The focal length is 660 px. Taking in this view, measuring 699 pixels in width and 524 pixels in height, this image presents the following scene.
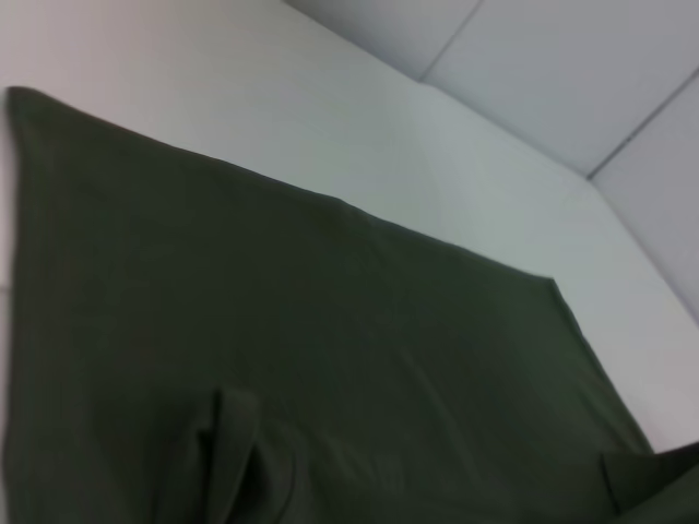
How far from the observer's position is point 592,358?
603 mm

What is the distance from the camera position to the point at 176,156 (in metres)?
0.426

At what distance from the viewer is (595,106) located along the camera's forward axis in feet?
3.351

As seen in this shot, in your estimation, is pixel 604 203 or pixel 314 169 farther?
pixel 604 203

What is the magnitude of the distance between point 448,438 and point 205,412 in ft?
0.527

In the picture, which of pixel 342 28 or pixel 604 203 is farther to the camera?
pixel 604 203

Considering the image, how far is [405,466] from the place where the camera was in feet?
1.176

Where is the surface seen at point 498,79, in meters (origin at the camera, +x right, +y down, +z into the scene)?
(0.220, -0.265, 0.943)

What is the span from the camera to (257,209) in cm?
44.1

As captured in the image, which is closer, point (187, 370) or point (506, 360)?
point (187, 370)

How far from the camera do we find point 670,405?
25.90 inches

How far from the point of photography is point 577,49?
3.084ft

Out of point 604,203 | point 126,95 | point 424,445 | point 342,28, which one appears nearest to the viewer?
point 424,445

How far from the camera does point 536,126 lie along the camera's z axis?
1.019 metres

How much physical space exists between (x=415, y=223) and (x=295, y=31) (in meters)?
0.291

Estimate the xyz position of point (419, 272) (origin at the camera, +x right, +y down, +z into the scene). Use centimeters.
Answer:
(6.1, 0.5, 51.8)

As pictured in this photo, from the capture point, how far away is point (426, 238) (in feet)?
1.862

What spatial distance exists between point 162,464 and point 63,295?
0.091 m

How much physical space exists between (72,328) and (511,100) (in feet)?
2.686

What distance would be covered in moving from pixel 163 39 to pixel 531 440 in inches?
16.13

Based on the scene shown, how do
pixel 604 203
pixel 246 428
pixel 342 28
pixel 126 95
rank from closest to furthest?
pixel 246 428 → pixel 126 95 → pixel 342 28 → pixel 604 203

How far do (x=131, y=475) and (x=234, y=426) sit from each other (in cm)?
5.9

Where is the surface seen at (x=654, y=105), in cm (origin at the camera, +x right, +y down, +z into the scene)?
(48.6, -25.1, 104.5)
